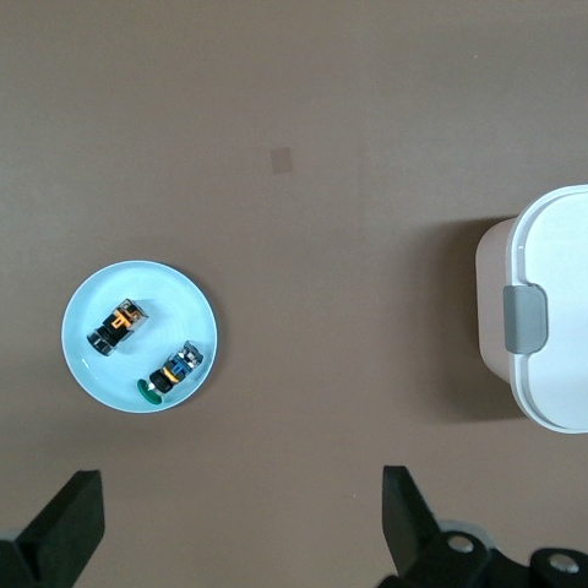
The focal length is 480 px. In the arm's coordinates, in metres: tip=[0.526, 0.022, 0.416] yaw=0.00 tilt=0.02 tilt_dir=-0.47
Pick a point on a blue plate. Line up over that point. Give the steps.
Blue plate: pixel (178, 309)
Spot straight below the gripper: (261, 315)
Offset right in the image ≈ -0.103 m
Offset up in the image ≈ 0.010 m
Image right, in the arm's axes = (cos(yaw), sin(yaw)) = (cos(0.00), sin(0.00)) = (1.000, 0.000)
Image up, in the arm's axes = (-sin(yaw), cos(yaw)) = (0.000, 1.000)
Move = offset right × image right + offset up × image up = -0.103 × (1.000, 0.000) + 0.010 × (0.000, 1.000) = (-0.103, 0.010) m
New position = tip + move = (0.526, 0.022) + (-0.103, 0.010) = (0.423, 0.032) m
Distance to move = √((-0.103)² + 0.010²) = 0.103 m
Lined up before the move (within 0.02 m)? 0.103 ≥ 0.02, so no
